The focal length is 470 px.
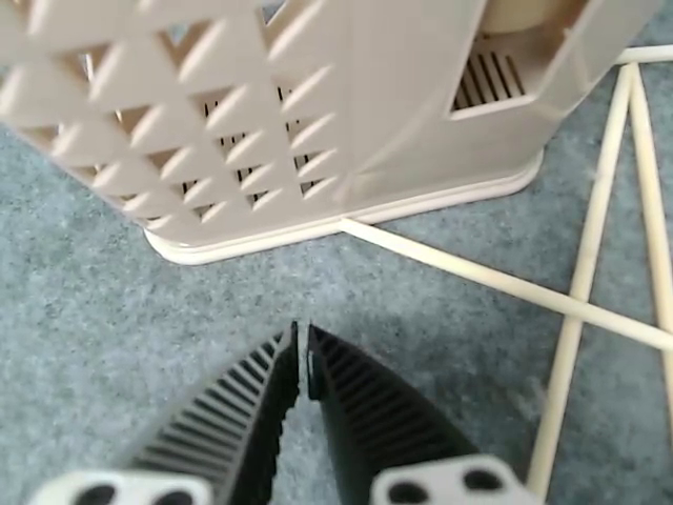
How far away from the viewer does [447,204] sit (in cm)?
17.0

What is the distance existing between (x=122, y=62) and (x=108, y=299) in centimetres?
10.7

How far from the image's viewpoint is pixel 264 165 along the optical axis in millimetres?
127

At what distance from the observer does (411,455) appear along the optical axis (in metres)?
0.08

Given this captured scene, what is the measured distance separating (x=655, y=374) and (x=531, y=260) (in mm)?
51

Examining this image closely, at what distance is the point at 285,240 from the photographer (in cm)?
16.8

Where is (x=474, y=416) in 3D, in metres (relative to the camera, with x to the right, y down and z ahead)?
(0.044, 0.051, 0.150)

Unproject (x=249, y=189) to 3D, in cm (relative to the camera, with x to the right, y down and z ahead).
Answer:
(-2.5, -1.9, 13.9)

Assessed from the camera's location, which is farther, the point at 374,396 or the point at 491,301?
the point at 491,301

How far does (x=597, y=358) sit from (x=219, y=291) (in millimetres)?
127

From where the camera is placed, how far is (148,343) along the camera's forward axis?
16.2 centimetres

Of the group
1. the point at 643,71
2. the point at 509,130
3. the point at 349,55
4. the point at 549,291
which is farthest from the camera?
the point at 643,71

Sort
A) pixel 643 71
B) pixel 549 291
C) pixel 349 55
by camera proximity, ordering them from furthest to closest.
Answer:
pixel 643 71, pixel 549 291, pixel 349 55

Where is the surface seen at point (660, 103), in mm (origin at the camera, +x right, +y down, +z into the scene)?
(122, -56, 177)

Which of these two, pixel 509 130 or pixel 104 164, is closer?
pixel 104 164

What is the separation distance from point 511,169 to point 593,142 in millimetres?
35

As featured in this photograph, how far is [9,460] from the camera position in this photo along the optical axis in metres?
0.15

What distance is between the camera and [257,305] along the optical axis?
164 mm

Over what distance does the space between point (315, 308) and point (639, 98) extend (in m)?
0.14

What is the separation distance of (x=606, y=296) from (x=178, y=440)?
0.459ft

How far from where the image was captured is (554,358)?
0.503 feet

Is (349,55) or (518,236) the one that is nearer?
(349,55)

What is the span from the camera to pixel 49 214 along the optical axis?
0.18 meters
